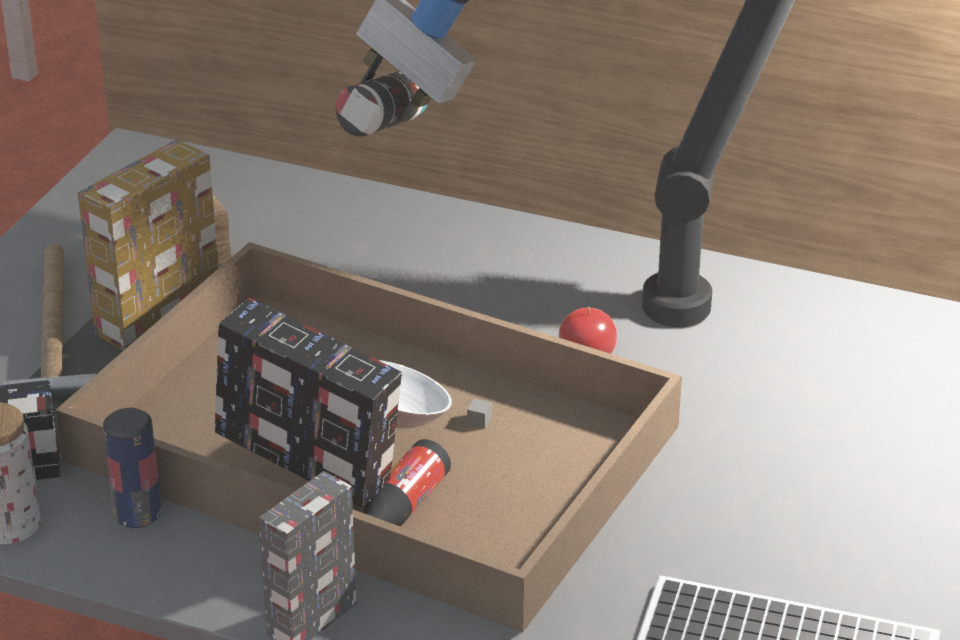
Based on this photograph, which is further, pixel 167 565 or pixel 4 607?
pixel 4 607

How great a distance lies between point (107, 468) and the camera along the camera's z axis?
2479 mm

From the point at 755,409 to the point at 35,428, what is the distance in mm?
844

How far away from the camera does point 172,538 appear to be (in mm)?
2402

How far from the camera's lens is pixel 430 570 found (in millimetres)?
2301

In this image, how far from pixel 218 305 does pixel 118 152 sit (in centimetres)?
47.3

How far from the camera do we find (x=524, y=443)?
253.8cm

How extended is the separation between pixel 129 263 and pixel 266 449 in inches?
14.46

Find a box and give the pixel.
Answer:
(305,399)

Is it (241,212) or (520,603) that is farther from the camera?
(241,212)

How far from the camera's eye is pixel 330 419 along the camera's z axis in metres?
2.313

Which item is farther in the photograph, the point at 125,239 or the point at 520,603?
the point at 125,239

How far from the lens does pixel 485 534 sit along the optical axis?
94.65 inches

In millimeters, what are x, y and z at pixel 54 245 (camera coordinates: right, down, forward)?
(-557, -97, 2840)

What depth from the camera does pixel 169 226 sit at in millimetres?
2662

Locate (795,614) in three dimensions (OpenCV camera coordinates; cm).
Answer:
(33.1, 30.9, 227.9)

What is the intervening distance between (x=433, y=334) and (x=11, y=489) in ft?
1.898

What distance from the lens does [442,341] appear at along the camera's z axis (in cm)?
266.9
